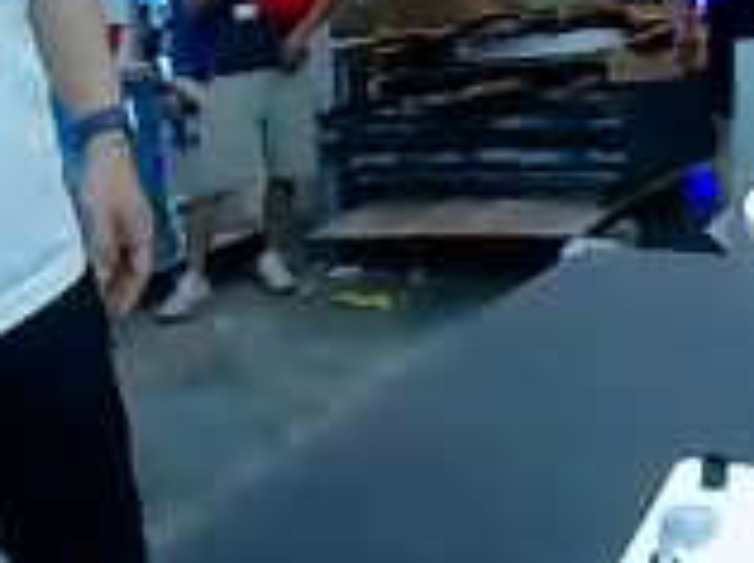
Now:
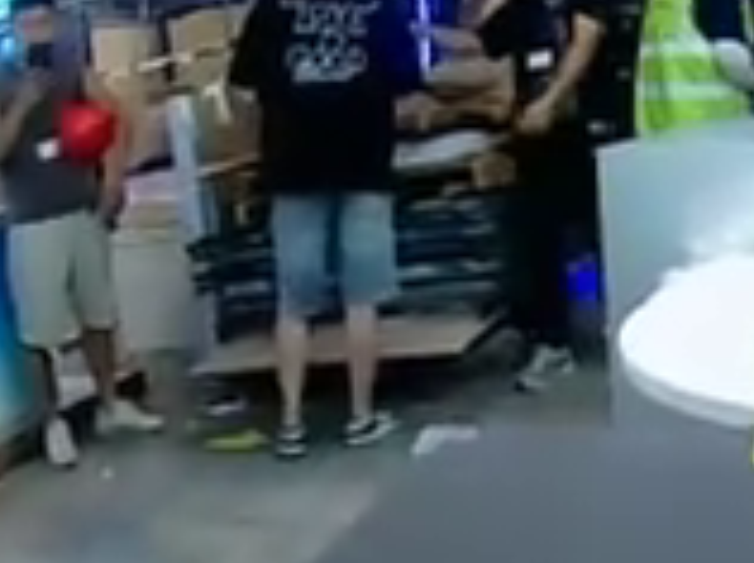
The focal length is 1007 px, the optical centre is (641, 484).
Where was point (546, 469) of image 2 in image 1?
[681, 274]
